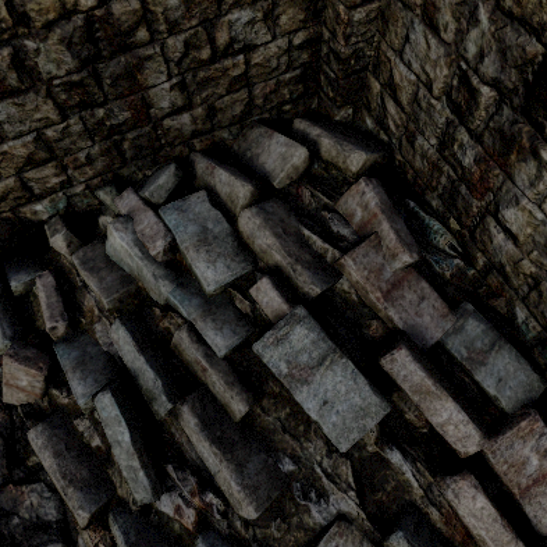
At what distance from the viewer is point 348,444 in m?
3.31

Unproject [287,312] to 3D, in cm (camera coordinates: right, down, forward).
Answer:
(8, 26, 340)

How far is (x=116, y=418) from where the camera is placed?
132 inches

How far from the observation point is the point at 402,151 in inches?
165

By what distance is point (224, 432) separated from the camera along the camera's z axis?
11.0 feet

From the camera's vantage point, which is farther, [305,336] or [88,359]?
[88,359]

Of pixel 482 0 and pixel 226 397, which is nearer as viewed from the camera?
pixel 482 0

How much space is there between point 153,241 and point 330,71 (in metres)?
2.32

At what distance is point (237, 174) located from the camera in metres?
4.00

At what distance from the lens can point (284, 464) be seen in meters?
3.43

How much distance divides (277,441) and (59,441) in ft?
6.17

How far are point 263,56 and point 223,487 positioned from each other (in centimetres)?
353

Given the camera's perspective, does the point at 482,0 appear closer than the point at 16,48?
Yes

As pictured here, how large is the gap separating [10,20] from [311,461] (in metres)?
3.79

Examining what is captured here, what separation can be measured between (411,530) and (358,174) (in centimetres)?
269

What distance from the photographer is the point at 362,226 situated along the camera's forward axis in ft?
12.5

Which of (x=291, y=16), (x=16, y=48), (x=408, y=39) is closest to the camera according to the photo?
(x=16, y=48)

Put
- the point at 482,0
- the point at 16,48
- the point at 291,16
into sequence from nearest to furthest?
the point at 482,0
the point at 16,48
the point at 291,16

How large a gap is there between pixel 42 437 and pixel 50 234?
1914mm

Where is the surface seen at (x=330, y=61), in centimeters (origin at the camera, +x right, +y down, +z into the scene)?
(52, -199, 407)

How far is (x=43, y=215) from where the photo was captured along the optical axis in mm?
4489

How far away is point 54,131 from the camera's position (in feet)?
12.0

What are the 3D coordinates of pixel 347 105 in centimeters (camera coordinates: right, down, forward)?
(72, -170, 443)
